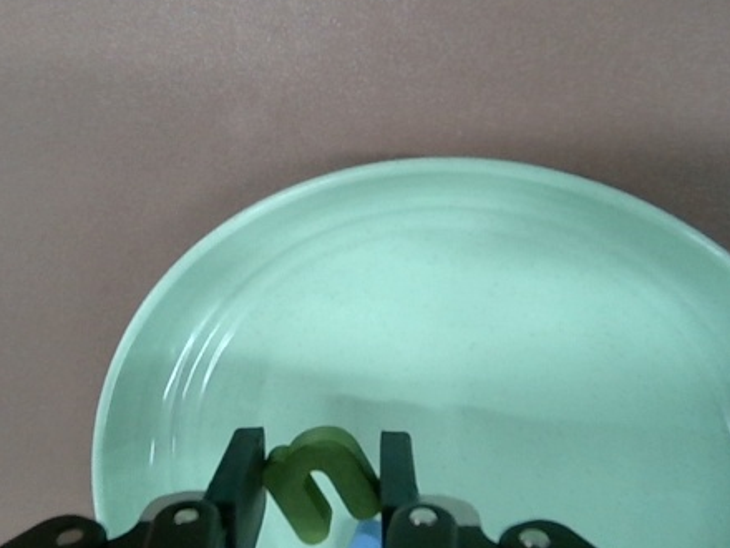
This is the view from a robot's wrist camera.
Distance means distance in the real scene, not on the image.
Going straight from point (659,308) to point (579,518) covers 0.066m.
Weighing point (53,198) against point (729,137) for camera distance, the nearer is point (729,137).
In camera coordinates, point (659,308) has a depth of 0.163m.
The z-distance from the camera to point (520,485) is 0.186m.
